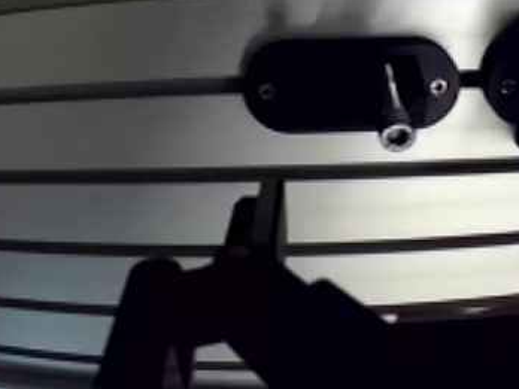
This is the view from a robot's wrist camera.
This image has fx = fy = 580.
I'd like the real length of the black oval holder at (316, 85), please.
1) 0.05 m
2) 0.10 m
2
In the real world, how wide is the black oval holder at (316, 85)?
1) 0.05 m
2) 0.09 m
1
